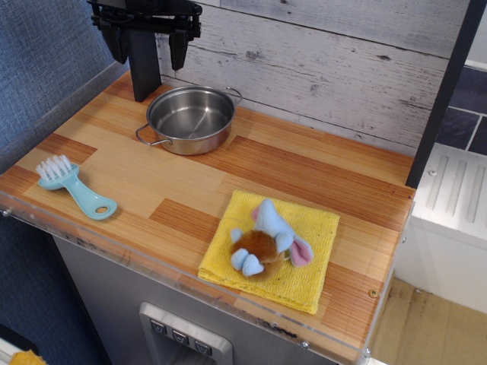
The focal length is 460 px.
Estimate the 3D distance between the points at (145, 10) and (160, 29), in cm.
2.7
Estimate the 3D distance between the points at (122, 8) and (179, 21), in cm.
5.1
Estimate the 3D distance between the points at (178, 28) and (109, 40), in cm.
6.8
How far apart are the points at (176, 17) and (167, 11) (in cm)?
1.4
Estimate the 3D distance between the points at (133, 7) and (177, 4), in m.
0.04
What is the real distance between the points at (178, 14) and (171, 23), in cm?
2.0
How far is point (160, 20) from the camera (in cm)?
43.5
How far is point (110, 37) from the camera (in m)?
0.43
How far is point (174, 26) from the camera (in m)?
0.43
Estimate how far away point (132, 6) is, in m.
0.41
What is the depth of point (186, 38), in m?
0.43
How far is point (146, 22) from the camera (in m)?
0.43
